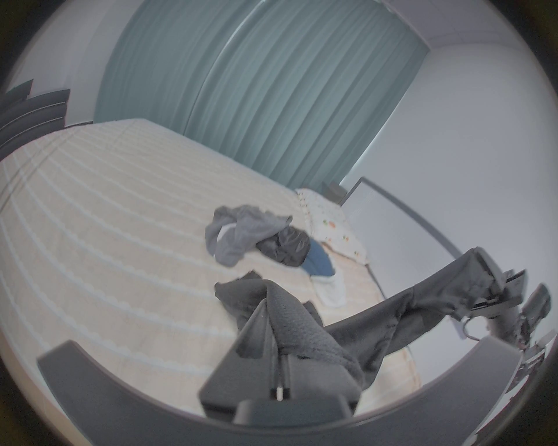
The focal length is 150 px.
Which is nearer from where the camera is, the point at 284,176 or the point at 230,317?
the point at 230,317

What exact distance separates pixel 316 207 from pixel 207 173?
2.214 feet

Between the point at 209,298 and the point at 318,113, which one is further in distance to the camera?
the point at 318,113

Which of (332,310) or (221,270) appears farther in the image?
(332,310)

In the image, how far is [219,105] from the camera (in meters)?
1.12

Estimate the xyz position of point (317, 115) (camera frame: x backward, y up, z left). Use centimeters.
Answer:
(-119.8, 100.0, -37.2)

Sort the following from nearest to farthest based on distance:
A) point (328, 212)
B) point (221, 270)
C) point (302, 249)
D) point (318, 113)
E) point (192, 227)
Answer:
point (221, 270), point (192, 227), point (302, 249), point (328, 212), point (318, 113)

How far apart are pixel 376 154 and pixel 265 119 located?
42.84 inches

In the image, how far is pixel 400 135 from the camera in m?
0.96

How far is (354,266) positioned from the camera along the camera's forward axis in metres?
0.78

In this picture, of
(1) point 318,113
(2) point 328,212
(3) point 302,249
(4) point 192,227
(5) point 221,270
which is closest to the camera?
(5) point 221,270

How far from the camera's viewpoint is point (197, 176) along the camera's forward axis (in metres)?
0.63

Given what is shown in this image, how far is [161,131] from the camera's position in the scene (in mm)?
823

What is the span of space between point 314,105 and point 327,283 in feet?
4.81

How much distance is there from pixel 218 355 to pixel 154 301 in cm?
15.6

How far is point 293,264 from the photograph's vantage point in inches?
19.97

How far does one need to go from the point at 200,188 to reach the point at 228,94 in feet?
3.74

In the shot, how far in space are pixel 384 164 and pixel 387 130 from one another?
453mm

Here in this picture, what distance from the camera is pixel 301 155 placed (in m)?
1.41

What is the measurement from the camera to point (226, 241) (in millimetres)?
372

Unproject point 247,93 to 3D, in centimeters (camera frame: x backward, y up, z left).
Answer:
(-107.7, 115.4, 27.5)

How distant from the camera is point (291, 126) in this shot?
49.43 inches

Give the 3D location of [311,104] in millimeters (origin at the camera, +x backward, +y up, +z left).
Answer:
(-1137, 1073, -304)
